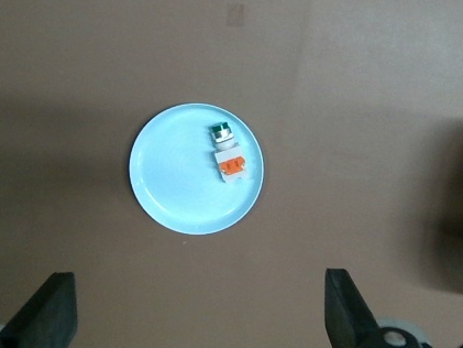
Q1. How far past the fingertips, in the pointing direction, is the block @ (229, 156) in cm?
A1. 40.4 cm.

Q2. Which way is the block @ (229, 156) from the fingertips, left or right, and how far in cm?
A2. 0.7 cm to the right.

